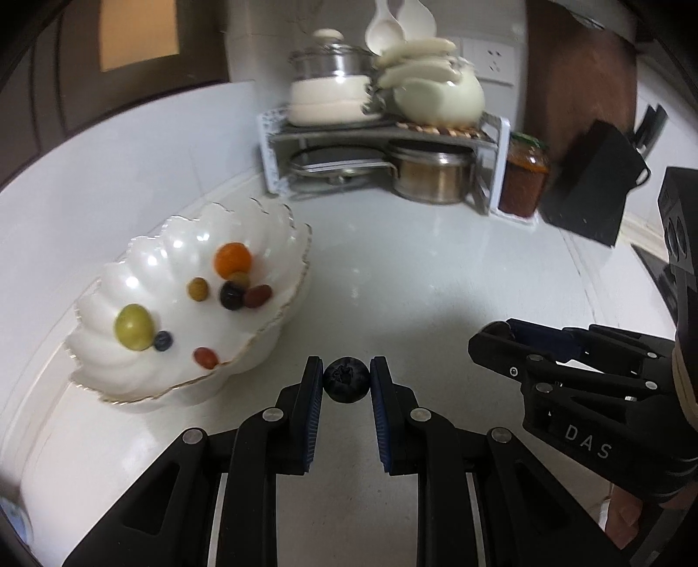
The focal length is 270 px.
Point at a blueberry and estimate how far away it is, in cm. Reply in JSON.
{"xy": [345, 378], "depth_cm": 10.8}
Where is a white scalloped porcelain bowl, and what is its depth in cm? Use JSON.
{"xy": [156, 270], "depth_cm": 28.9}
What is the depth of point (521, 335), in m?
0.138
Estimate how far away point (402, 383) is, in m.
0.200
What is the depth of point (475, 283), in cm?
27.8
